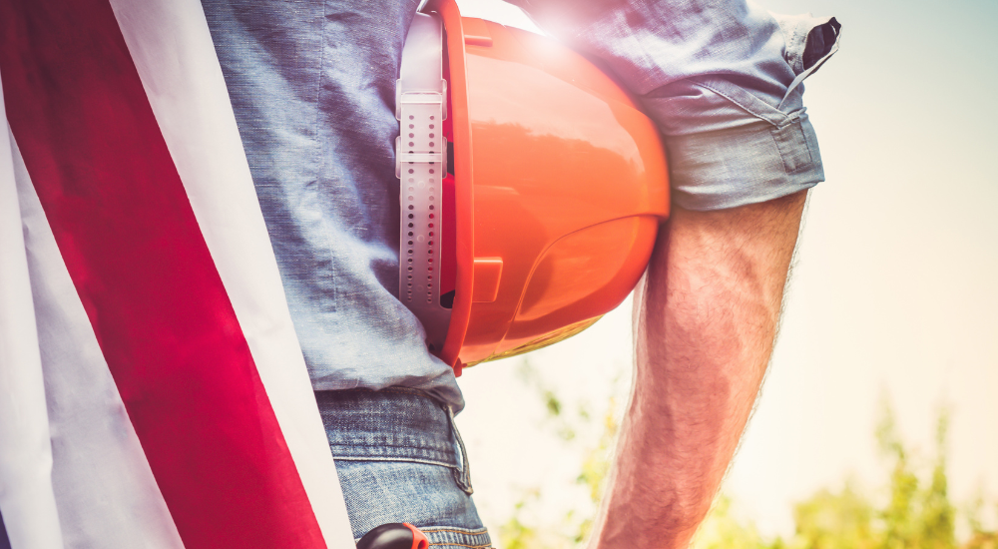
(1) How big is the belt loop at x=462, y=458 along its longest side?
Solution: My estimate is 6 cm.
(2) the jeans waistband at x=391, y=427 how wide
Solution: 4 cm or so.
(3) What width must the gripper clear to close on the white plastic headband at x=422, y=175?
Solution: About 3 cm across.
